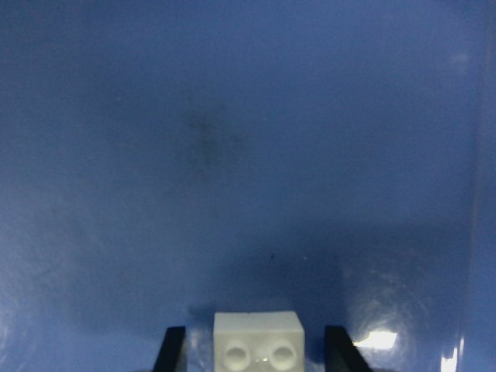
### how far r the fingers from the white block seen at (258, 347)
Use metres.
0.007 metres

